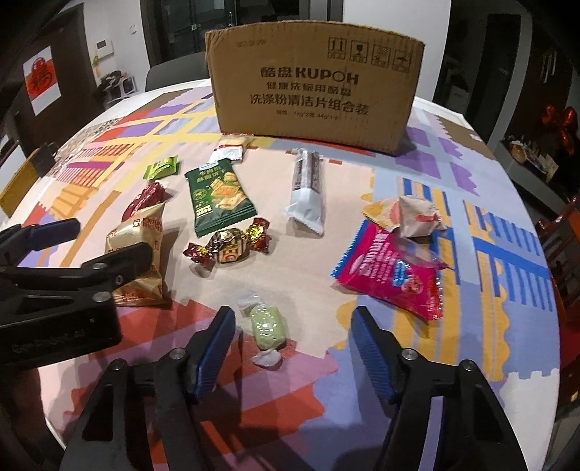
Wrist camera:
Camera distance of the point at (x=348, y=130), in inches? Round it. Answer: 9 inches.
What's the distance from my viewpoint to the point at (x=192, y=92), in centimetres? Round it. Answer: 46 centimetres.
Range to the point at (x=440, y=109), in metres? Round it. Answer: 0.43 metres.
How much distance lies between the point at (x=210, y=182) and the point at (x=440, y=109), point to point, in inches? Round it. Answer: 25 inches.
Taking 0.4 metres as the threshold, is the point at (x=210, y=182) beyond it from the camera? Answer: Nope.
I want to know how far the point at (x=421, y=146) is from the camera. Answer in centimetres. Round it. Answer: 27 centimetres.
